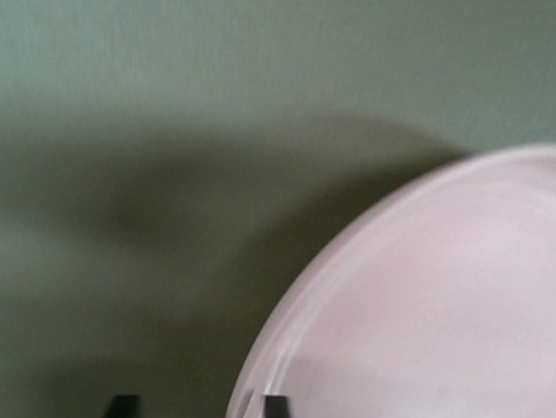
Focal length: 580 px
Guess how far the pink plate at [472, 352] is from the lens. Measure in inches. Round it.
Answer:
Its depth is about 9 inches.
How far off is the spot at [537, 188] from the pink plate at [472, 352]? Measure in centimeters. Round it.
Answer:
Estimated: 7 centimeters.
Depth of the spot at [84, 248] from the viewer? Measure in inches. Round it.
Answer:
Approximately 8 inches.
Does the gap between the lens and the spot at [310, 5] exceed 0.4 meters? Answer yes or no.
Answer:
no
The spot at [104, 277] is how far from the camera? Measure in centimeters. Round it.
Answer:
I'd say 20 centimeters.
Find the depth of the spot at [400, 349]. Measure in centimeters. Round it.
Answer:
It's roughly 22 centimeters from the lens.
